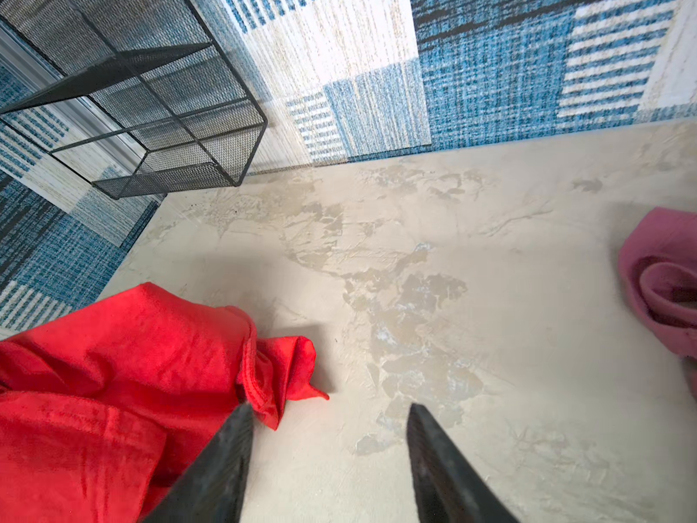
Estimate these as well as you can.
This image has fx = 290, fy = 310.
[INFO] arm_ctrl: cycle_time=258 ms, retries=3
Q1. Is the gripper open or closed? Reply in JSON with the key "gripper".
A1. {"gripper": "open"}

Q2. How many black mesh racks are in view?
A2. There is one black mesh rack in view.

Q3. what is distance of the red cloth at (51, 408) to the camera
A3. The distance between the lens and the red cloth at (51, 408) is 18.2 cm.

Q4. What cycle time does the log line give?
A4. 258 ms

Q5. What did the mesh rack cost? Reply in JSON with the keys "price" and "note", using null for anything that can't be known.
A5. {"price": null, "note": "The photo doesn't show what the rack cost, so I can't tell."}

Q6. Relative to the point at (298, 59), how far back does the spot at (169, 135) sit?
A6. With the point at (298, 59) set to zero depth, the spot at (169, 135) sits at 15.2 cm.

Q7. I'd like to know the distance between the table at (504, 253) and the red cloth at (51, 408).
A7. As the crow flies, the table at (504, 253) to the red cloth at (51, 408) is 37.8 cm.

